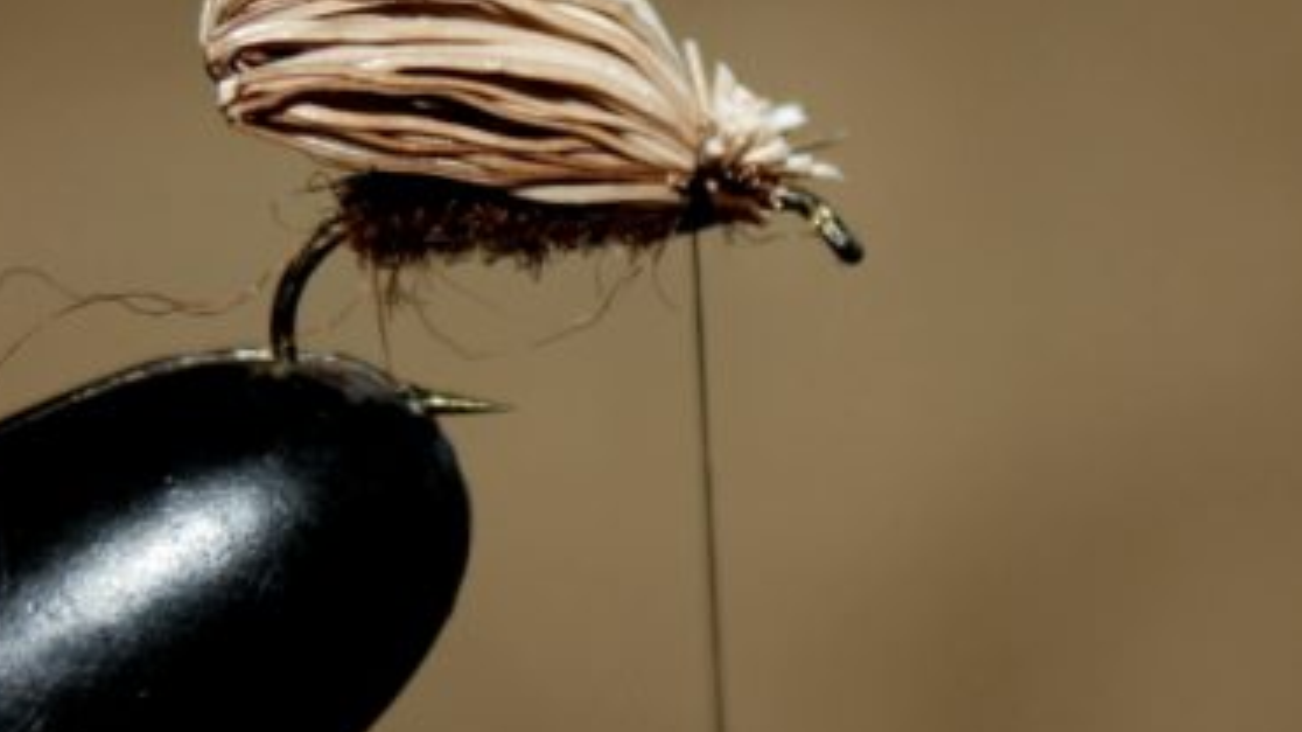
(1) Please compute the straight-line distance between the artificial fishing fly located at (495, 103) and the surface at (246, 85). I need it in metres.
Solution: 0.005 m
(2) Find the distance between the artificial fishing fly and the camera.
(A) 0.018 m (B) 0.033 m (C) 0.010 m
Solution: (B)
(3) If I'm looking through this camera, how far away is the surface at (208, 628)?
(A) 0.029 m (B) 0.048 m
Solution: (A)
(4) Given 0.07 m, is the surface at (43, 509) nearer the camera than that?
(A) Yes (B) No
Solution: (A)
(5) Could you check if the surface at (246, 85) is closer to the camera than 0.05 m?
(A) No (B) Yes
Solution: (B)
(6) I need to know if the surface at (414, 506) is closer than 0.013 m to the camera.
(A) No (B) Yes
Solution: (A)
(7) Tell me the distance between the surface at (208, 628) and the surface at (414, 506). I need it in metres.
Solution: 0.004 m
